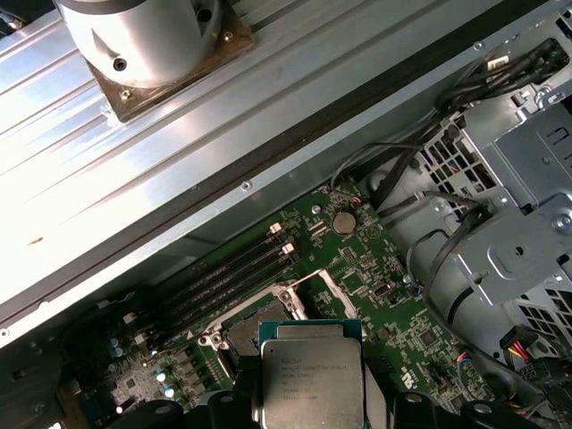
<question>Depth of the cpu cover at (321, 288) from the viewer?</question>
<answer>313 millimeters</answer>
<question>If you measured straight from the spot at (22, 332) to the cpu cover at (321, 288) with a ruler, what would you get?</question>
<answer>214 millimeters</answer>
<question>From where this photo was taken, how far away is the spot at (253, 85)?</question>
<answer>338 millimeters</answer>
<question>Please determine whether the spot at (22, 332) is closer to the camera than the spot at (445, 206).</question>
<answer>yes</answer>
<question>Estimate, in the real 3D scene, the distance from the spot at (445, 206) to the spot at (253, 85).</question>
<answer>213 millimeters</answer>
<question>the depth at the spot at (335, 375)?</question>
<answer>142 millimeters</answer>
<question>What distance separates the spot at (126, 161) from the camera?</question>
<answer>338 millimeters</answer>
